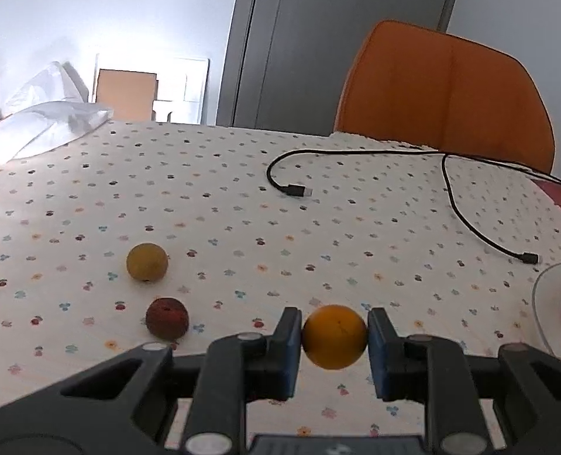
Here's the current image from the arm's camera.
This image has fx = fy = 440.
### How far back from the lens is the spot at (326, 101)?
70.4 in

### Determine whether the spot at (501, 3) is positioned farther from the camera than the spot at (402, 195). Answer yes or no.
Yes

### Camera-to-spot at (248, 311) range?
11.2 in

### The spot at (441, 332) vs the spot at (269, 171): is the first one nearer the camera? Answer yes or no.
Yes

